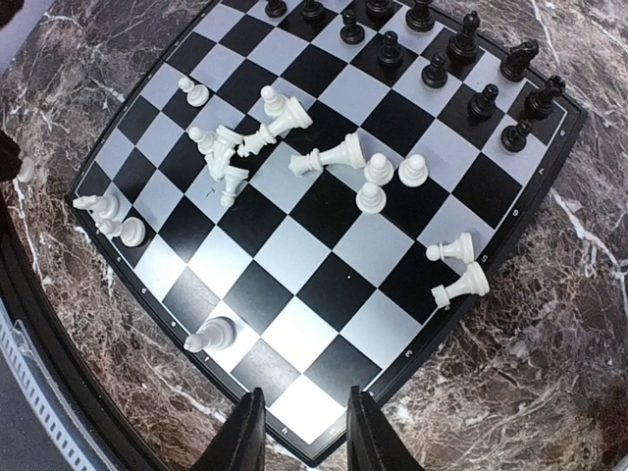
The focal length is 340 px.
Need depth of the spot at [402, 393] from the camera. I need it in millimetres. 179 millimeters
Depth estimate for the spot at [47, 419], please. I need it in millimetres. 239 millimeters
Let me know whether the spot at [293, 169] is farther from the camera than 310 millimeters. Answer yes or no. no
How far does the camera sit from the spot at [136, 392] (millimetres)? 218 millimeters
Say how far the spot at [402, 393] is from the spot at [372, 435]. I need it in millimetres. 131 millimeters
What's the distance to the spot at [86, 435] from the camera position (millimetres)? 224 millimeters
